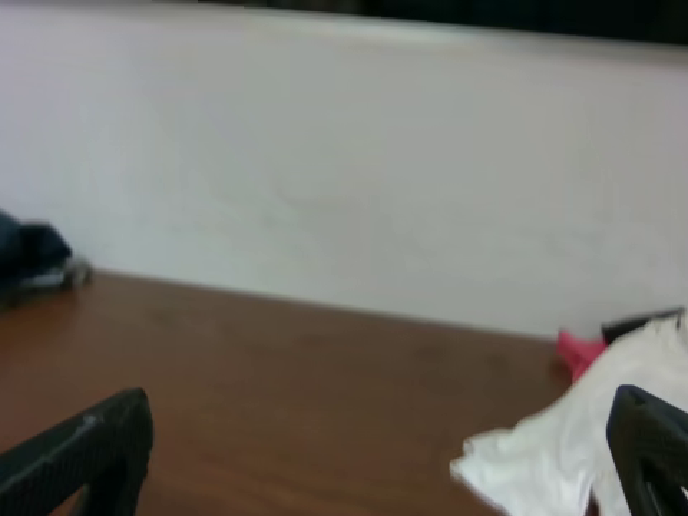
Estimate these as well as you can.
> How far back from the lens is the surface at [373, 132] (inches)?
22.8
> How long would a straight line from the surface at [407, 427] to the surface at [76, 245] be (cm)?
56.5
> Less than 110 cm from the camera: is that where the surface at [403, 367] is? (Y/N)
Y
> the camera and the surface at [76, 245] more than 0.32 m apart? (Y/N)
Y
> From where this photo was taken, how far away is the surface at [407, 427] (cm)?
43.1
